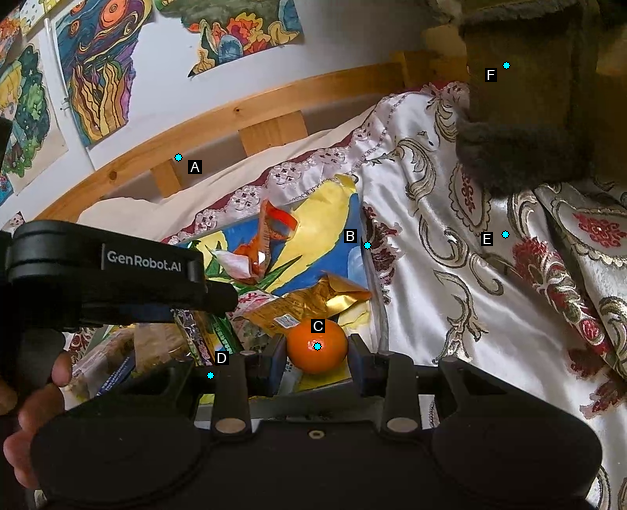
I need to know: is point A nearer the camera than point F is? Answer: no
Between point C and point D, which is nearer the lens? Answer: point D
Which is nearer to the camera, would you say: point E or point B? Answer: point E
